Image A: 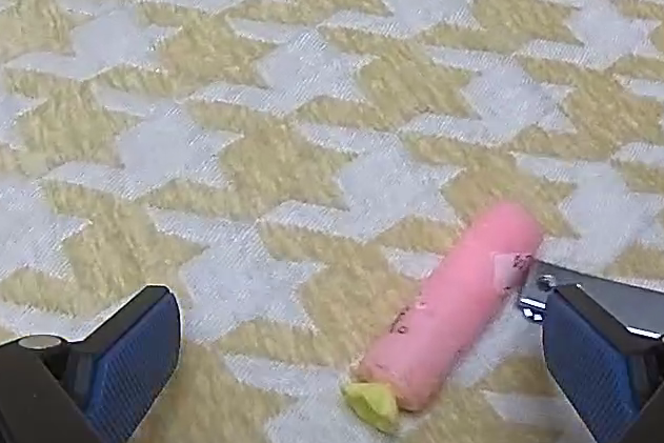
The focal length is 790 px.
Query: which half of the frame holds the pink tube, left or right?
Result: right
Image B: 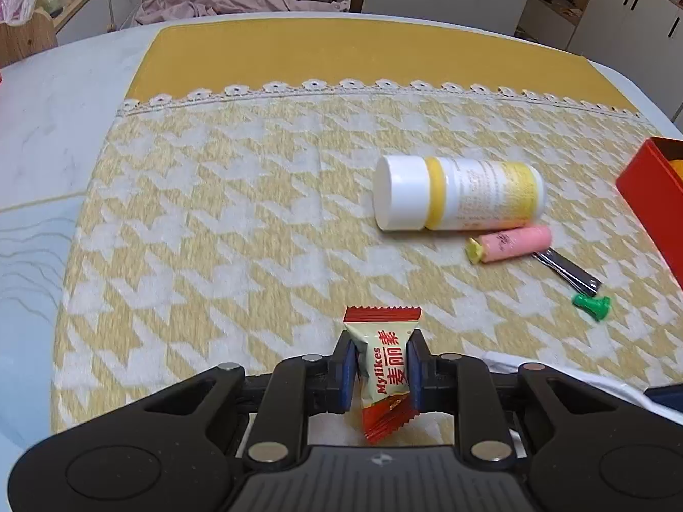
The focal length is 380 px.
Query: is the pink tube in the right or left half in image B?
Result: right
